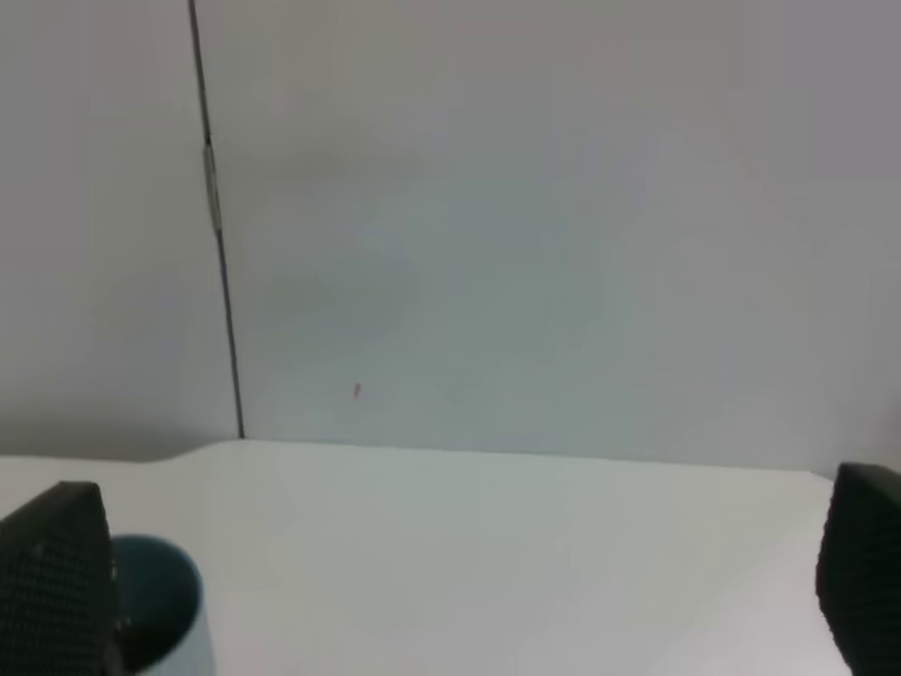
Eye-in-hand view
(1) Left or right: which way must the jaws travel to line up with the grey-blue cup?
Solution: Left.
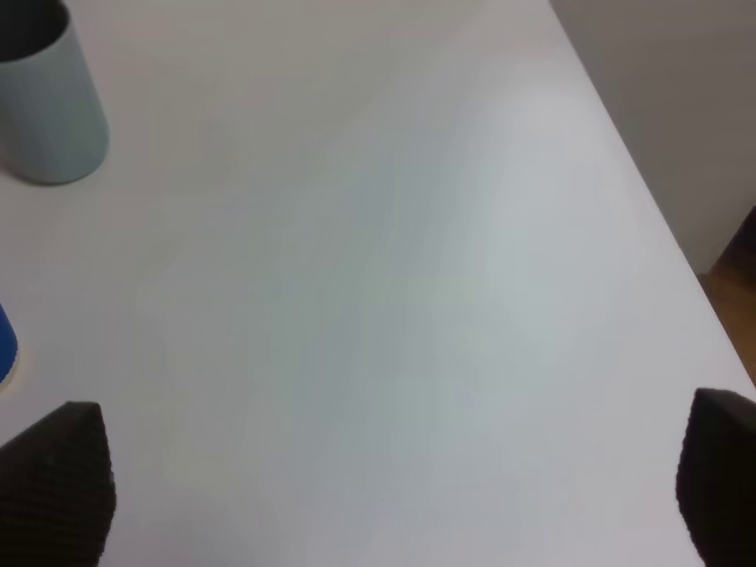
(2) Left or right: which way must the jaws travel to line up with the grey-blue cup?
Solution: Left.
